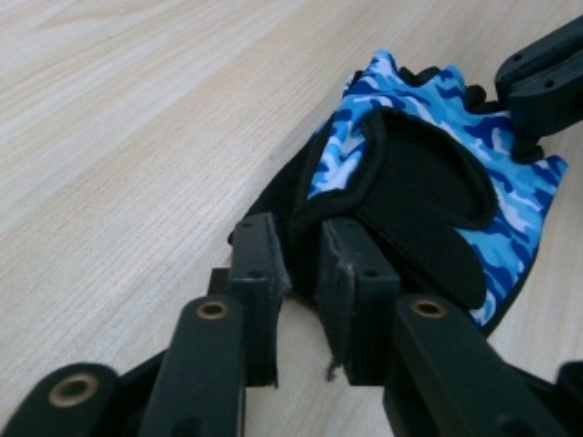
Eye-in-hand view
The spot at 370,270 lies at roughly 75 millimeters from the camera.
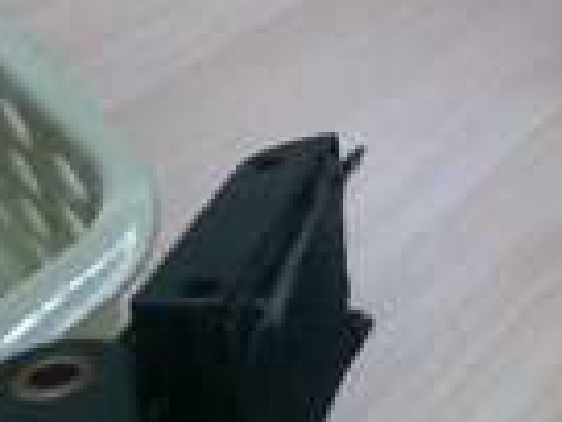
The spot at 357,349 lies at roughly 225 millimeters from the camera.
